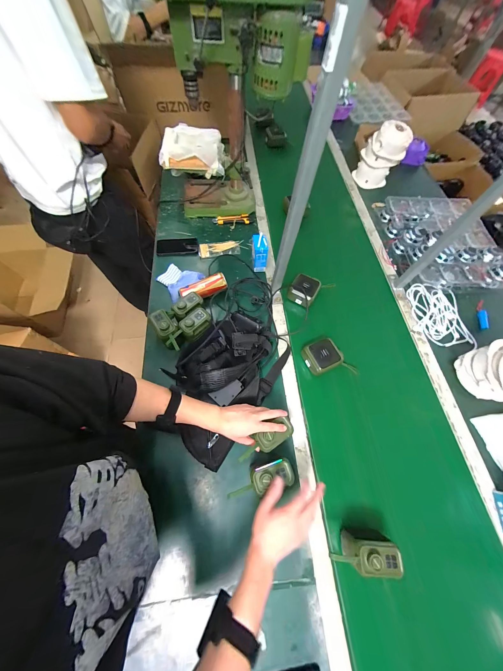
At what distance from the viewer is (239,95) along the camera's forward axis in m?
0.663

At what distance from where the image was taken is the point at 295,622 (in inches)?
17.63

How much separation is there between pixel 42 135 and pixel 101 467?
0.811 meters

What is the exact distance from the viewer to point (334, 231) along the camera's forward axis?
1244 millimetres

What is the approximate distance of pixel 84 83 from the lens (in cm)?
52.7

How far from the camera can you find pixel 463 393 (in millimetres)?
644

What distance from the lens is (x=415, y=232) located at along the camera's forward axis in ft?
2.708

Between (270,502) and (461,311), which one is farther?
(461,311)

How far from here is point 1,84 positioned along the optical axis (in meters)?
0.501

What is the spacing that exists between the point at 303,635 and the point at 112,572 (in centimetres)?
44.1

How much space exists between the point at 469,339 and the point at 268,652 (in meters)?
0.926

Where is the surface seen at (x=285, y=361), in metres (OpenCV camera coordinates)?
(0.101, 0.076, 0.665)

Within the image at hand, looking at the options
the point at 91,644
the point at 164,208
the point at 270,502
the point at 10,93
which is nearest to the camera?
the point at 91,644

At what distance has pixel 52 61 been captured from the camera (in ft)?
1.618

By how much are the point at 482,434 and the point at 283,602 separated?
62.9 centimetres

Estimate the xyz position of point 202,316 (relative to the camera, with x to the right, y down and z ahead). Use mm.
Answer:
(-136, -52, 623)

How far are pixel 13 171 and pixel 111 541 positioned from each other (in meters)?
0.950

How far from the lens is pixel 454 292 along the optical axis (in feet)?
2.591

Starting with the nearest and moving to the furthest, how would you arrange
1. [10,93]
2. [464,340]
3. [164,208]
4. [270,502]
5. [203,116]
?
[270,502]
[10,93]
[464,340]
[164,208]
[203,116]

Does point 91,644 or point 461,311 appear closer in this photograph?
point 91,644

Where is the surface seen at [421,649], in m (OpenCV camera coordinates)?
(0.596, 1.098, 0.790)

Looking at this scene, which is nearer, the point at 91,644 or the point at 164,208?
the point at 91,644

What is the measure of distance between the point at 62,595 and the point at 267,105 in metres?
1.054
